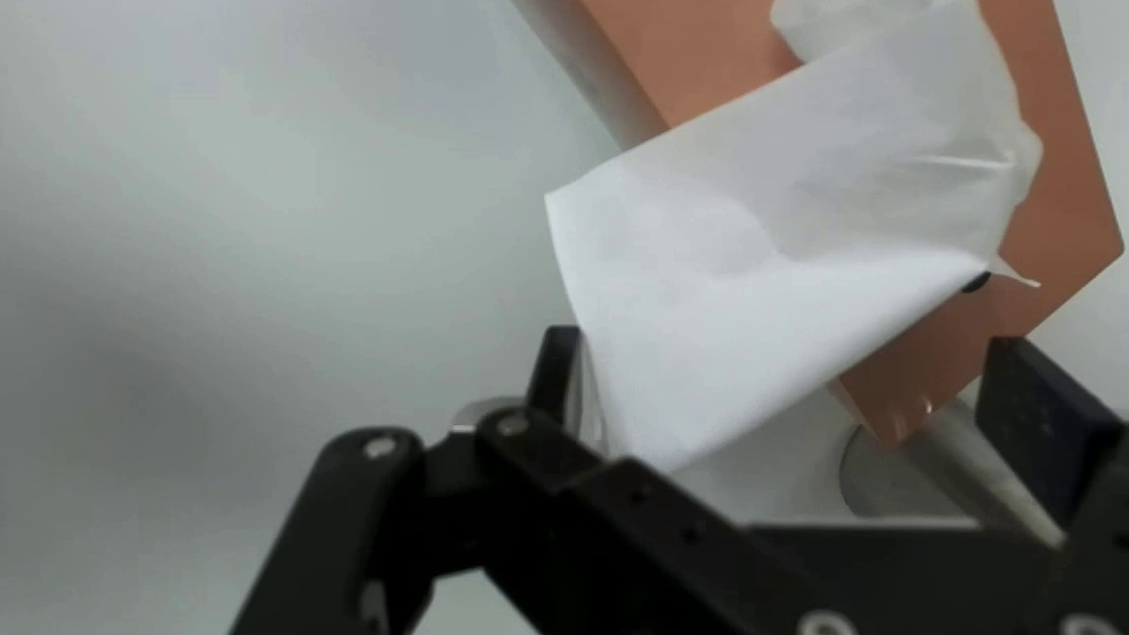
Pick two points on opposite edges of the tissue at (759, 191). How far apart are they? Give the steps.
Physical size ≈ 9.4 cm
Edge pixels: (567, 291), (1005, 65)
Apparent size = sqrt((1005 - 567)^2 + (291 - 65)^2) = 493 px
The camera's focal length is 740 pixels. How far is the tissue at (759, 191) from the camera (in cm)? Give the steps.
Distance = focal length * physical size / apparent size = 740 * 9.4 / 493 = 14.1 cm
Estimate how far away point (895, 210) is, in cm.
14.3
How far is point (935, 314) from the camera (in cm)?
25.5
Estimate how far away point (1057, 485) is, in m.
0.132
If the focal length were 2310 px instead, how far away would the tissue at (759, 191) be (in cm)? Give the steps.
Distance = focal length * physical size / apparent size = 2310 * 9.4 / 493 = 44.0 cm
